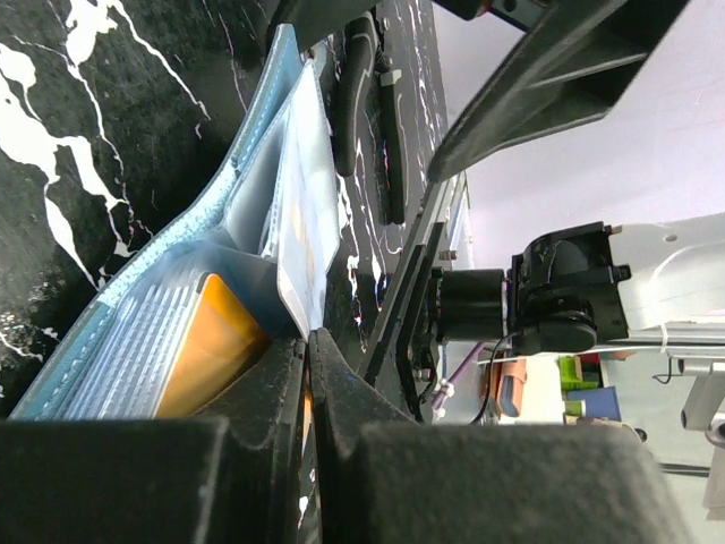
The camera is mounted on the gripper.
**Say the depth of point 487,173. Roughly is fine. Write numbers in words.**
sixty-seven centimetres

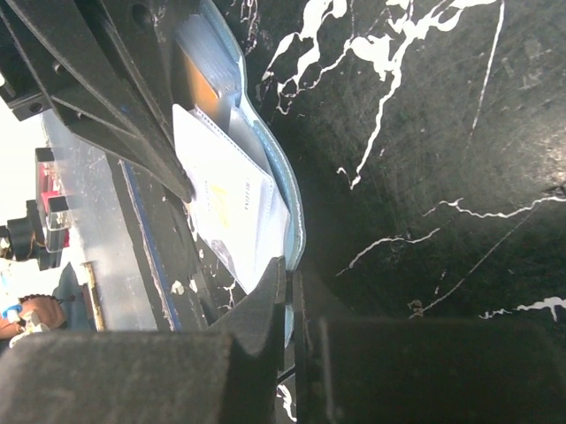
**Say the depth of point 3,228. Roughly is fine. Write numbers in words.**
ninety-six centimetres

